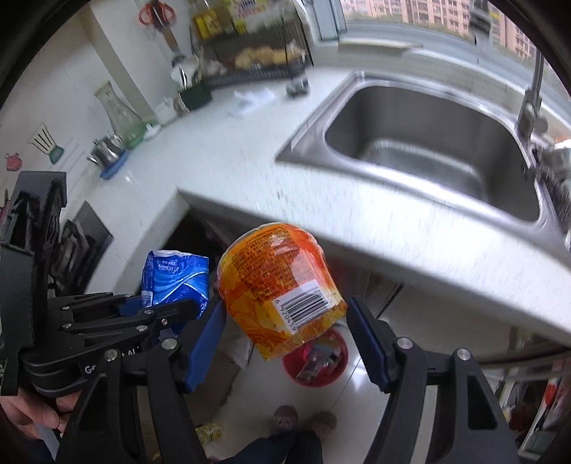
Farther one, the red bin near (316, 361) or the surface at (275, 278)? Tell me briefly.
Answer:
Farther: the red bin near (316, 361)
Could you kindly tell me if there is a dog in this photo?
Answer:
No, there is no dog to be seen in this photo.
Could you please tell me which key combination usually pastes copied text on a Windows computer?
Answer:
Ctrl + V
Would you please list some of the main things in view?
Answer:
In view are a black gripper, an orange package with a barcode, a crumpled blue item, a metal sink, a white counter, a green glass bottle and a red container on the floor.
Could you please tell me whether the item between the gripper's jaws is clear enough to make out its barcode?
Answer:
Yes, the barcode's stripes are visible on the item, though its fine print is hard to read.
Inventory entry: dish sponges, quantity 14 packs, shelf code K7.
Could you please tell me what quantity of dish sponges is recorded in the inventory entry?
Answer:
The entry records 14 packs of dish sponges.
